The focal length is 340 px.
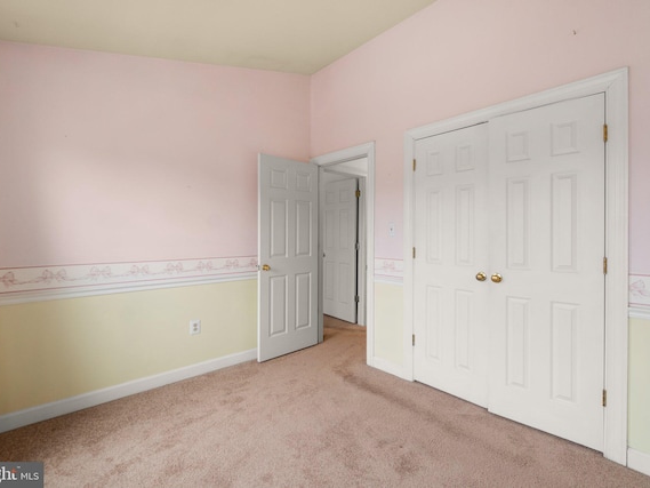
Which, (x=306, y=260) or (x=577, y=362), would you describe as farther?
(x=306, y=260)

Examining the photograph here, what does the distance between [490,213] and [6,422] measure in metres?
3.38

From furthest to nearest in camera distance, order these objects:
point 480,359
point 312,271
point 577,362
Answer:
1. point 312,271
2. point 480,359
3. point 577,362

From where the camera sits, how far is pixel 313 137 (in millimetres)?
3680

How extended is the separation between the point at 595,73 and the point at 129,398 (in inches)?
145

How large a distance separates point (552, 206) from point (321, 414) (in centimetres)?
196

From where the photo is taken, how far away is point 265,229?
3.19 m

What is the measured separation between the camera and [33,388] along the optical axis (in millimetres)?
2306

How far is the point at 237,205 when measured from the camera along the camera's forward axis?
3.21 metres

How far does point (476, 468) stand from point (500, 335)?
82 cm

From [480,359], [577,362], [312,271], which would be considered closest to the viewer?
[577,362]

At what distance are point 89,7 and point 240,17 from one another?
2.97 feet

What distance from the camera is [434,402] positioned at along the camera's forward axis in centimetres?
245

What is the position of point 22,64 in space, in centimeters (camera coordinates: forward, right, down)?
(227, -197, -117)

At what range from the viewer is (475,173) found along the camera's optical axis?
7.82ft

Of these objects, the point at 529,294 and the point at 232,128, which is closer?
the point at 529,294

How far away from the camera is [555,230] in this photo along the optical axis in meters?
2.01

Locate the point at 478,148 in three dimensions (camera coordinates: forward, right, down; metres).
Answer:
(2.37, 1.06, -0.67)

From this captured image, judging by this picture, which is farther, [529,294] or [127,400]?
[127,400]

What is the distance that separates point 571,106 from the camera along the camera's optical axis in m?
1.94

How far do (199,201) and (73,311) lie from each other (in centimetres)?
121

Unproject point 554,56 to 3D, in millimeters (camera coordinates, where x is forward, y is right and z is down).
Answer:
(1993, 1345, -1097)

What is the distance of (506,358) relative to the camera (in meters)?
2.23
